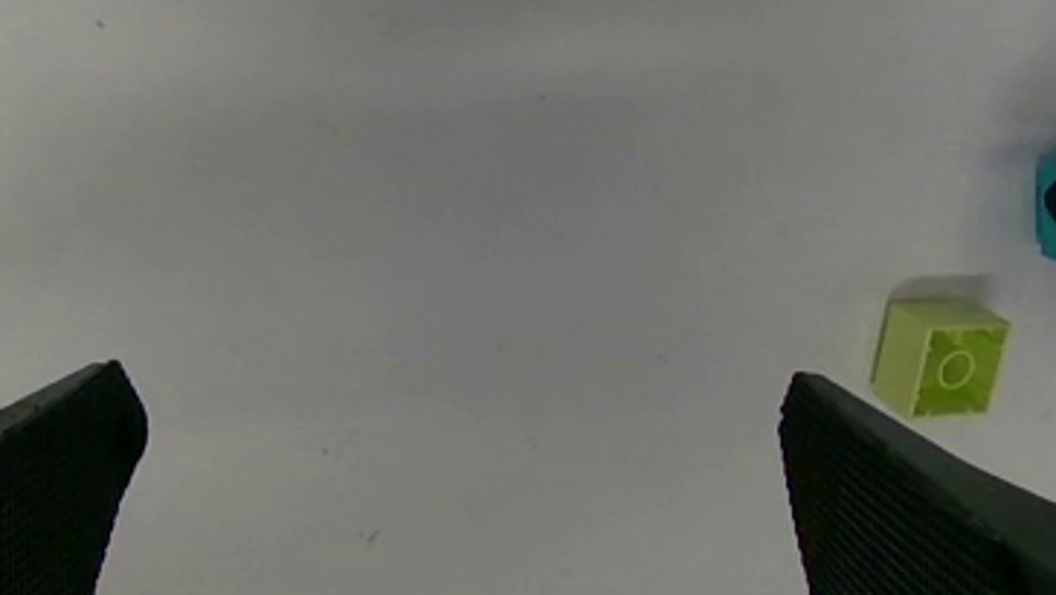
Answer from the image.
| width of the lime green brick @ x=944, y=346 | 3.8 centimeters |
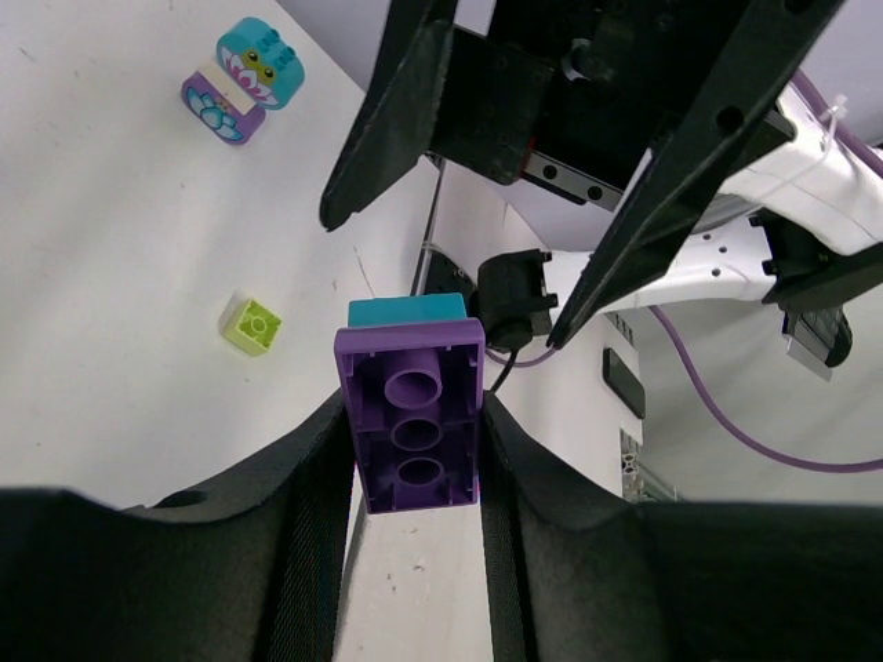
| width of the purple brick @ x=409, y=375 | 3.0 centimeters |
